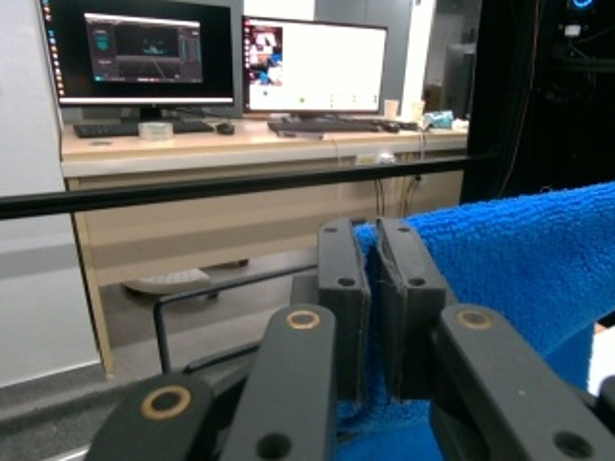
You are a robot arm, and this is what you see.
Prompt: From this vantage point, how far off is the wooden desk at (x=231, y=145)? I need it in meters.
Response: 1.320 m

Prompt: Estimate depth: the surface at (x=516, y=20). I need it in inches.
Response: 50.8 in

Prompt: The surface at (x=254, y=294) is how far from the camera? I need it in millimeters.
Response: 1890 mm

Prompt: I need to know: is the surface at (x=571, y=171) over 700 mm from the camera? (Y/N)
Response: Y

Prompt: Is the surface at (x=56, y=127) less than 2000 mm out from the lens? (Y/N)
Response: Y

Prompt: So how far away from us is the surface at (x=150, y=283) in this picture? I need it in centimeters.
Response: 174.0 cm

